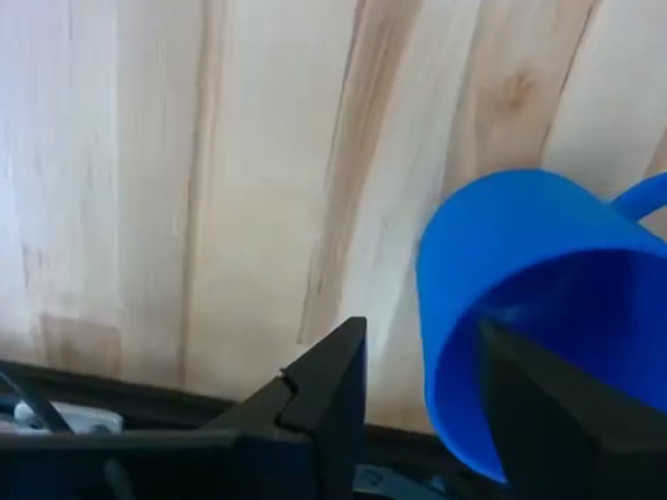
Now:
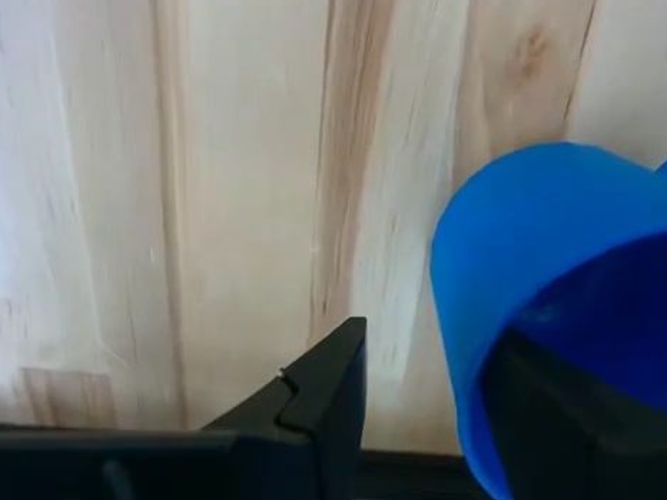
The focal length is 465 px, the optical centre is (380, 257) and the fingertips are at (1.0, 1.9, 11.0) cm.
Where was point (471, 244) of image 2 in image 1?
[449, 243]
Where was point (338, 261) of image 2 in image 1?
[336, 249]
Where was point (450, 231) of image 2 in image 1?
[435, 235]
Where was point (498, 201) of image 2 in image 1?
[475, 211]
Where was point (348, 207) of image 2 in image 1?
[349, 203]
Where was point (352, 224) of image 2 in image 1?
[352, 218]
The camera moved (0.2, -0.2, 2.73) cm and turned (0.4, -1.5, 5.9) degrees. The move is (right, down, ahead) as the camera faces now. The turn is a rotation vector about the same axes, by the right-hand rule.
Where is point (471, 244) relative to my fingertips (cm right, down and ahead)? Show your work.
In image 1: (449, 243)
Lens distortion: small
Corrected for the turn = (449, 243) rotated by (-0.4, 1.5, -5.9) degrees = (460, 239)
Parallax in x = 460 − 471 = -11 px
Pixels from centre = 460 − 380 = 80 px
Depth = (focal length × move right − pixels from centre × move ahead) ÷ parallax = (465 × 0.2 − 80 × 2.73) ÷ (-11) = (93 − 218.4) ÷ (-11) = -125.4 ÷ (-11) = 11.4 cm
Right of the camera = (x − centre x) × depth ÷ focal length = (471 − 380) × 11.4 ÷ 465 = 2.2 cm
Down from the camera = (y − centre y) × depth ÷ focal length = (244 − 257) × 11.4 ÷ 465 = -0.3 cm
From the fingertips = (right, down, depth) − fingertips = (2.2, -0.3, 11.4) − (1.0, 1.9, 11.0) = (1.2, -2.2, 0.4) cm
Between the fingers? no
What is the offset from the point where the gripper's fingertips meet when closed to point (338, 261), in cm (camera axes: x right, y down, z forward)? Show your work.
In image 1: (336, 249)
Lens distortion: small
Corrected for the turn = (336, 249) rotated by (-0.4, 1.5, -5.9) degrees = (348, 256)
Parallax in x = 348 − 338 = 10 px
Pixels from centre = 348 − 380 = -32 px
Depth = (focal length × move right − pixels from centre × move ahead) ÷ parallax = (465 × 0.2 − (-32) × 2.73) ÷ 10 = (93 − (-87.36)) ÷ 10 = 180.36 ÷ 10 = 18.0 cm
Right of the camera = (x − centre x) × depth ÷ focal length = (338 − 380) × 18.0 ÷ 465 = -1.6 cm
Down from the camera = (y − centre y) × depth ÷ focal length = (261 − 257) × 18.0 ÷ 465 = 0.2 cm
From the fingertips = (right, down, depth) − fingertips = (-1.6, 0.2, 18.0) − (1.0, 1.9, 11.0) = (-2.6, -1.7, 7.0) cm
Between the fingers? no
